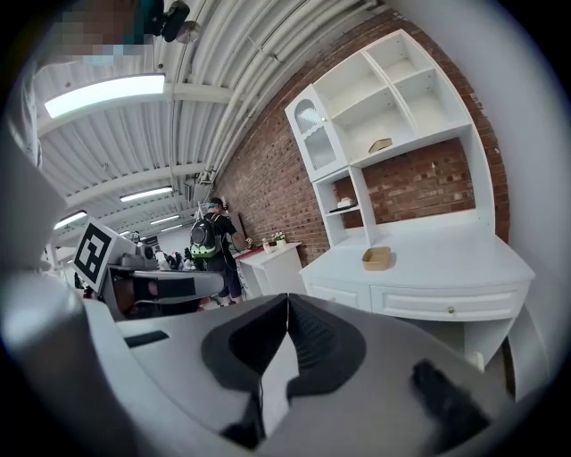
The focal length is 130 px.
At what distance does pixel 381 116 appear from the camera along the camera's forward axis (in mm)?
647

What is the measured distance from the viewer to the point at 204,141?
2.141 metres

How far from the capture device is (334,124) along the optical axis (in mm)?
713

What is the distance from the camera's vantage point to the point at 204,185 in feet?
10.873

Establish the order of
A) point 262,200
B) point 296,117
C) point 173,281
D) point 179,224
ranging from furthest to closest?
point 179,224 → point 262,200 → point 296,117 → point 173,281

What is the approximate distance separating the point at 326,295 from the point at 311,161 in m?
0.867

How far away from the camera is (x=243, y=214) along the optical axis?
269.0 centimetres

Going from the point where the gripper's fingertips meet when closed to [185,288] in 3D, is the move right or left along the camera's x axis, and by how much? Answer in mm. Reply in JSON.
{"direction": "left", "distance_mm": 102}

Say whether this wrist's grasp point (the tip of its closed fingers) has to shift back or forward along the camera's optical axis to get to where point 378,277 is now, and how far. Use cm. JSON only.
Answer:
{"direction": "forward", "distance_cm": 35.4}

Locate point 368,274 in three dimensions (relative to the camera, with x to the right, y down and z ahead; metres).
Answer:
(0.345, 0.203, 0.505)

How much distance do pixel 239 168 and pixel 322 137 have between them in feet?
6.512

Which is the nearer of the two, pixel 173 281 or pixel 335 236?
pixel 173 281

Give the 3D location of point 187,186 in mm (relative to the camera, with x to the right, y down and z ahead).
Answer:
(-2818, -1123, 3219)

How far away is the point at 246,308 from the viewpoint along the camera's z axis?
0.079m

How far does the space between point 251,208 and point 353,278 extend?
7.045ft

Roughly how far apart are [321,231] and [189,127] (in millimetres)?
2575

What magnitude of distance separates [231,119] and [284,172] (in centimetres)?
118.3

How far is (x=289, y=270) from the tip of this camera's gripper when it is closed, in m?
1.458

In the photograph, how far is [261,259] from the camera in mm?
1425

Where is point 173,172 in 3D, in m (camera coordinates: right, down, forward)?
(-2.518, -1.193, 2.333)

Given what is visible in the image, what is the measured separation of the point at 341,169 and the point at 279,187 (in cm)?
103.5

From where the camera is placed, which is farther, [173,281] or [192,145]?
[192,145]

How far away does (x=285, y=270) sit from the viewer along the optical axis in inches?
57.65

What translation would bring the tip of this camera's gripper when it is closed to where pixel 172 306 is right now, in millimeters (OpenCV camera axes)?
(-129, 41, 10)

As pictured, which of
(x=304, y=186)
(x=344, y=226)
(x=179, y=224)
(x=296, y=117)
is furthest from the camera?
(x=179, y=224)

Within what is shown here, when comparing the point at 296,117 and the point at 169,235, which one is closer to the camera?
the point at 296,117

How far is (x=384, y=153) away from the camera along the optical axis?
608 millimetres
